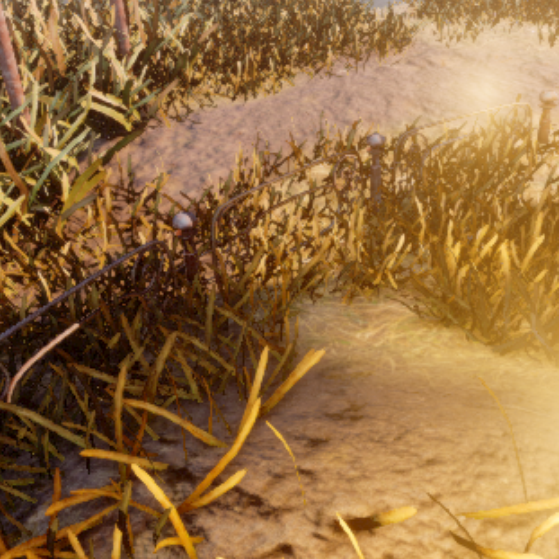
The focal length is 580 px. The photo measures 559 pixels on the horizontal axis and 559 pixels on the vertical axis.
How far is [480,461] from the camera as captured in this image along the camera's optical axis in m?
1.94

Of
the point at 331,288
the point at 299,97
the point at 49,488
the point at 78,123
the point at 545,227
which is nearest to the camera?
the point at 49,488

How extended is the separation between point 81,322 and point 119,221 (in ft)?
6.11

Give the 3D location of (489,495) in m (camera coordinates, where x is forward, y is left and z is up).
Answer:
(1.80, -0.61, -0.63)

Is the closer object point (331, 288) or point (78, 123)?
point (331, 288)

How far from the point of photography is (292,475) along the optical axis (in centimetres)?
196

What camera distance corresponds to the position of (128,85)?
596 centimetres

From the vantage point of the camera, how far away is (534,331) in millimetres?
2737

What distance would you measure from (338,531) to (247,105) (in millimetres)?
5682

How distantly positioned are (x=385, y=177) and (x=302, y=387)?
3352 millimetres

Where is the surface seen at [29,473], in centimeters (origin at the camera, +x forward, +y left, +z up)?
(258, 114, -87)

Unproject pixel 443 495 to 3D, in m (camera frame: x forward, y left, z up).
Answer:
(1.81, -0.48, -0.64)

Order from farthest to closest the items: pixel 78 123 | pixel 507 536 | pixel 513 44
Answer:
pixel 513 44
pixel 78 123
pixel 507 536

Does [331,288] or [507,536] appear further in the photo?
[331,288]

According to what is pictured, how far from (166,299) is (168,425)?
1.24 meters

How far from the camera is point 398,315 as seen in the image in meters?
3.69

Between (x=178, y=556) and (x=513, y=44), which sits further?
(x=513, y=44)

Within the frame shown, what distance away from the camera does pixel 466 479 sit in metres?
1.87

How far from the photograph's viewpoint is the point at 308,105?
6445 mm

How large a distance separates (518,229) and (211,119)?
11.8 ft

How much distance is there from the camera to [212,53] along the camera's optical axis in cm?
728

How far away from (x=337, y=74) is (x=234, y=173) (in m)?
3.02

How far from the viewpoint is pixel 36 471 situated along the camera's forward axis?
7.78 ft
